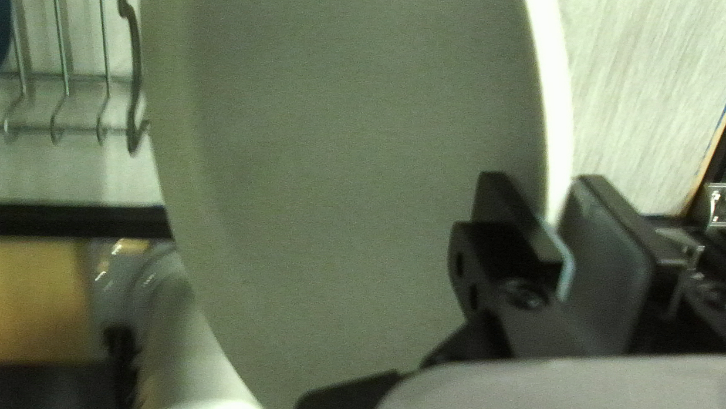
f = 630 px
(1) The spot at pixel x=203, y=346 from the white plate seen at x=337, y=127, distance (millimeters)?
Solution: My estimate is 225 millimeters.
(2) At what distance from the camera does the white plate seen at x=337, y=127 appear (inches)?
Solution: Close to 8.3 inches.
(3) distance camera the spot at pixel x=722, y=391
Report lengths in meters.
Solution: Approximately 0.082 meters.
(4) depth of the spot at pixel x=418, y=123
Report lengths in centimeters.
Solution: Estimated at 19.1 centimeters.
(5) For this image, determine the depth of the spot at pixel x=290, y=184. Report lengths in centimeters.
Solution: That's 22.9 centimeters.
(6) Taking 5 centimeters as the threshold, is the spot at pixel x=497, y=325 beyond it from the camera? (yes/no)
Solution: yes
